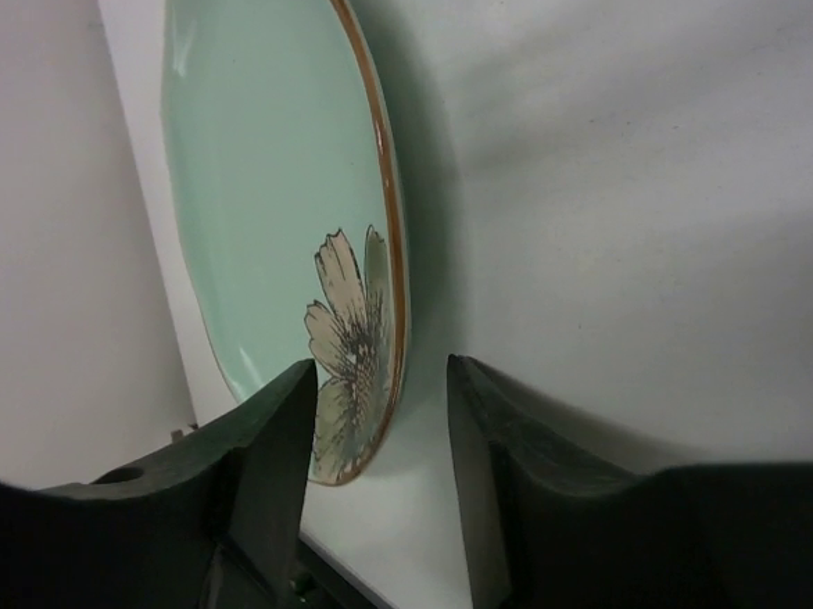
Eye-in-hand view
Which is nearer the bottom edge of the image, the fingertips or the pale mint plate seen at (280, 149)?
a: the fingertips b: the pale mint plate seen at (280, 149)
a: the fingertips
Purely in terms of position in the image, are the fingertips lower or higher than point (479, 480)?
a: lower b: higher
b: higher
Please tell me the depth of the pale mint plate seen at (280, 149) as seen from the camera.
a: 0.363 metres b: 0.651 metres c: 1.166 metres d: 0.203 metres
d: 0.203 metres
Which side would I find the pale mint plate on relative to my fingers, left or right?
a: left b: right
a: left
